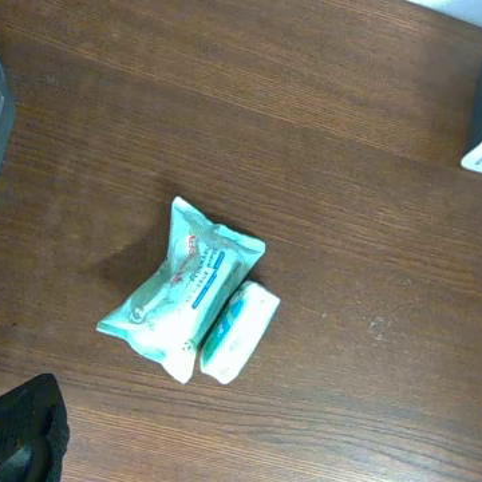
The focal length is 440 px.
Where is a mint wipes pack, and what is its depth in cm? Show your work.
Position in the image: (164, 320)
Opposite edges: (142, 353), (222, 225)
Span in pixels = √((222 − 142)² + (353 − 225)²) = 151 px
True span ≈ 11.6 cm
Depth = focal length × true span ÷ span in pixels = 440 × 11.6 ÷ 151 = 33.8 cm
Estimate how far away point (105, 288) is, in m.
0.357
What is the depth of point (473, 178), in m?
0.409
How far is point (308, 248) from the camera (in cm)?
38.3
